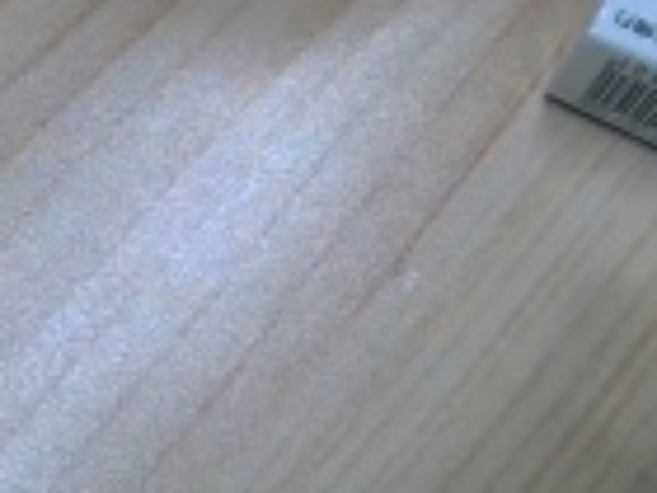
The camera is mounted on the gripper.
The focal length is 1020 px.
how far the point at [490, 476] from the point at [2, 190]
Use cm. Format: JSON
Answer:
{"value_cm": 6}
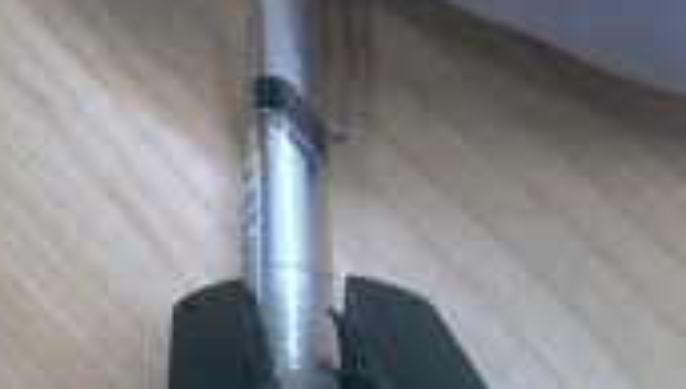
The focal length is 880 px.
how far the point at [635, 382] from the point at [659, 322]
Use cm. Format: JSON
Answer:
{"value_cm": 1}
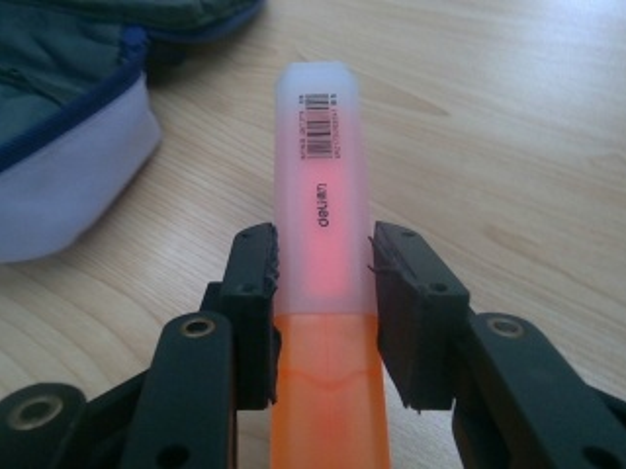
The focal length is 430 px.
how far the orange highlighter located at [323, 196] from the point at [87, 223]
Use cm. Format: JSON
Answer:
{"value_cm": 10}
